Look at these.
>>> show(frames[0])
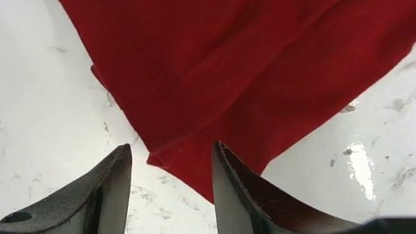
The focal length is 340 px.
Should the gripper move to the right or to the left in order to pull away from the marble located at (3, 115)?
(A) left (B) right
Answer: B
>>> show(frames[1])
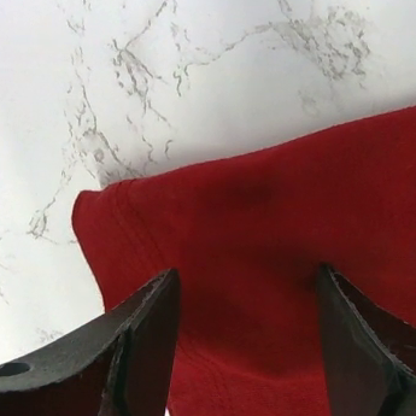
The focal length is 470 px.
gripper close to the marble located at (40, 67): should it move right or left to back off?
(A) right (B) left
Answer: A
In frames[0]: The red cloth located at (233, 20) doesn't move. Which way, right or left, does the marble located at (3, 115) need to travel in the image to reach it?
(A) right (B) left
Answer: A
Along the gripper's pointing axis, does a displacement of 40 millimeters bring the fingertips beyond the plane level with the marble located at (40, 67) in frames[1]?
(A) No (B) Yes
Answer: A
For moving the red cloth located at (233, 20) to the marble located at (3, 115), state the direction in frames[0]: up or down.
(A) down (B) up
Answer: A
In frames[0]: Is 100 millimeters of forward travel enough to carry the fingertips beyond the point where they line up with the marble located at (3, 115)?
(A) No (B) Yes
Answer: B
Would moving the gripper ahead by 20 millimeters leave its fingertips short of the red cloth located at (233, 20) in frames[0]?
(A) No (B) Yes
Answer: B
